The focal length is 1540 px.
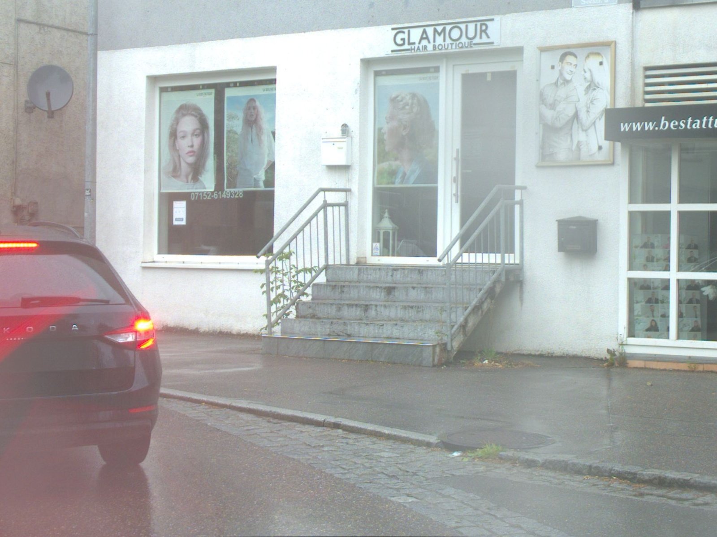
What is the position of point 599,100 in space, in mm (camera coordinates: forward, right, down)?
(15928, 2494, -1733)

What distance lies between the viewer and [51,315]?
26.9 ft

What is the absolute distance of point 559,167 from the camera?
16200 millimetres

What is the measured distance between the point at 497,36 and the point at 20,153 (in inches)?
334

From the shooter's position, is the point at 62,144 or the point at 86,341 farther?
the point at 62,144

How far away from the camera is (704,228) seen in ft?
51.7

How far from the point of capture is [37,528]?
803 centimetres

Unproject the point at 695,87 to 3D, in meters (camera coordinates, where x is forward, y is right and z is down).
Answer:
(15.51, 3.39, -1.81)

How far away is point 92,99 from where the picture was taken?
23.6m

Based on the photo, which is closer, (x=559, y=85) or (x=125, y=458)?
(x=125, y=458)

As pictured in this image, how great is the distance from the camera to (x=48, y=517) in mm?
8109

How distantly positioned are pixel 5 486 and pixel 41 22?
15495 millimetres

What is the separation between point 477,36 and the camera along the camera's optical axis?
55.2 ft

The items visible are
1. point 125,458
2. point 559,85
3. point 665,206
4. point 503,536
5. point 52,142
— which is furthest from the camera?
point 52,142

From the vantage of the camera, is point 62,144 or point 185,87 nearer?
point 185,87

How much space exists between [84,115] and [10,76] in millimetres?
1727

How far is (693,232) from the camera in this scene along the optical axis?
1497 centimetres

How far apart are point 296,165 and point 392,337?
3.33 metres

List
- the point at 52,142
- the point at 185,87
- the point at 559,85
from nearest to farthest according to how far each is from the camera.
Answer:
the point at 559,85 < the point at 185,87 < the point at 52,142

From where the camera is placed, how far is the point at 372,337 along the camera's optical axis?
52.2 ft

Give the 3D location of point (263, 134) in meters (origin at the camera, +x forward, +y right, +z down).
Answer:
(18.87, -1.17, -1.64)

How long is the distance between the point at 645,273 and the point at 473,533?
804 centimetres

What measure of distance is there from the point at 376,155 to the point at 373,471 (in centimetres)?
864
